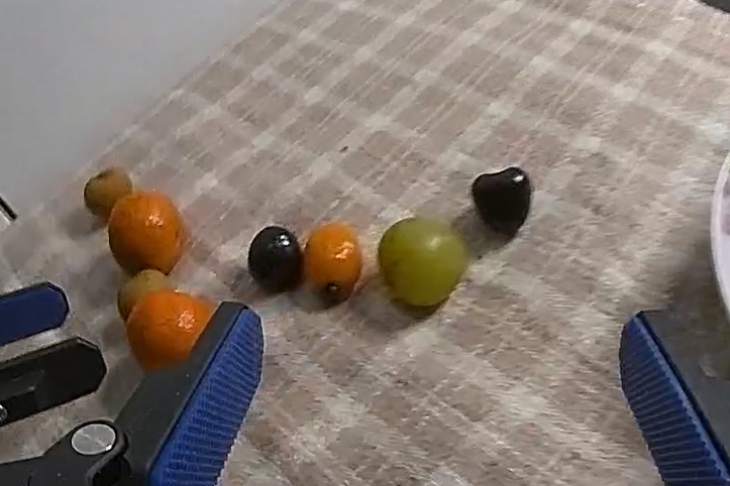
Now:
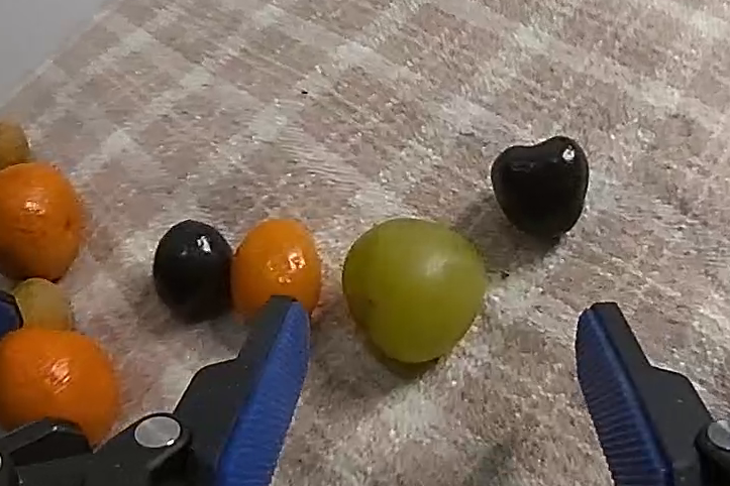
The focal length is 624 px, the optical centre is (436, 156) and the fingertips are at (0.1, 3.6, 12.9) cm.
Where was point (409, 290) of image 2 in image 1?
[415, 258]
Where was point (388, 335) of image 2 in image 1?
[404, 288]
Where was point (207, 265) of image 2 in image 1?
[287, 253]
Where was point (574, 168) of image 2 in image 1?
[521, 187]
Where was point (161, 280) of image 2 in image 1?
[253, 265]
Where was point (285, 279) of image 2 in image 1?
[340, 257]
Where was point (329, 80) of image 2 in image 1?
[362, 139]
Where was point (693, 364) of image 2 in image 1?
[600, 303]
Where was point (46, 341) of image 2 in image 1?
[176, 299]
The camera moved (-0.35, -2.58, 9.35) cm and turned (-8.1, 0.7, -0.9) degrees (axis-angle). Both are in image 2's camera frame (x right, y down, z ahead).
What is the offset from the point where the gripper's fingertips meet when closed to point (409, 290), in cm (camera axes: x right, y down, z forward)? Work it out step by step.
In image 1: (415, 258)
Lens distortion: small
With the camera's turn undone = (415, 258) rotated by (8.1, -0.7, 0.9) degrees = (407, 169)
Disparity in y = 169 − 290 = -121 px
Pixels from centre = 169 − 156 = 13 px
Depth = (focal length × move down − pixels from centre × move ahead) / disparity = (624 × (-2.58) − 13 × 9.35) / (-121) = (-1609.92 − 121.55) / (-121) = -1731.47 / (-121) = 14.3 cm
Right of the camera = (x − centre x) × depth / focal length = (409 − 436) × 14.3 / 624 = -0.6 cm
Down from the camera = (y − centre y) × depth / focal length = (290 − 156) × 14.3 / 624 = 3.1 cm
Offset = (right, down, depth) − fingertips = (-0.6, 3.1, 14.3) − (0.1, 3.6, 12.9) = (-0.7, -0.5, 1.4) cm
Between the fingers? maybe
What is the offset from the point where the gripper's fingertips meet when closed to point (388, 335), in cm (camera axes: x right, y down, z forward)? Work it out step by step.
In image 1: (404, 288)
Lens distortion: small
With the camera's turn undone = (404, 288) rotated by (8.1, -0.7, 0.9) degrees = (396, 197)
Disparity in y = 197 − 335 = -138 px
Pixels from centre = 197 − 156 = 41 px
Depth = (focal length × move down − pixels from centre × move ahead) / disparity = (624 × (-2.58) − 41 × 9.35) / (-138) = (-1609.92 − 383.35) / (-138) = -1993.27 / (-138) = 14.4 cm
Right of the camera ≈ -1.2 cm
Down from the camera ≈ 4.3 cm
Offset = (right, down, depth) − fingertips = (-1.2, 4.3, 14.4) − (0.1, 3.6, 12.9) = (-1.3, 0.7, 1.5) cm
Between the fingers? maybe
